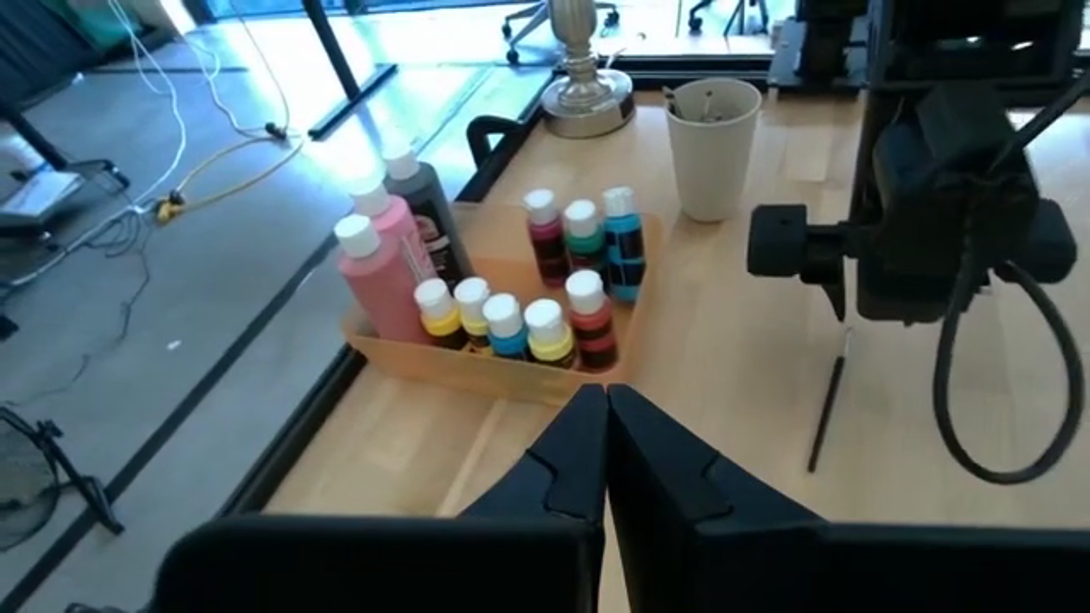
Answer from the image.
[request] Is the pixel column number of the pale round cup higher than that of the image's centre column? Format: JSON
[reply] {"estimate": "yes"}
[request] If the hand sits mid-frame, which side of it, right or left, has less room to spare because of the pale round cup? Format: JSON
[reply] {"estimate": "right"}
